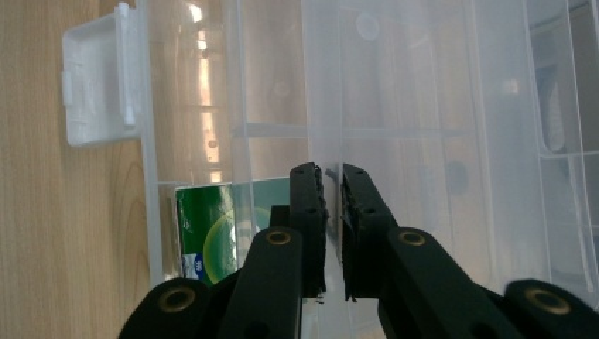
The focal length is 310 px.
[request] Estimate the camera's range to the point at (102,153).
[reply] 0.225 m.
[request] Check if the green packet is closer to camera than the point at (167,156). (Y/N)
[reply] Y.
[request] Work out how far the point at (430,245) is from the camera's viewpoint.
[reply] 0.069 m.
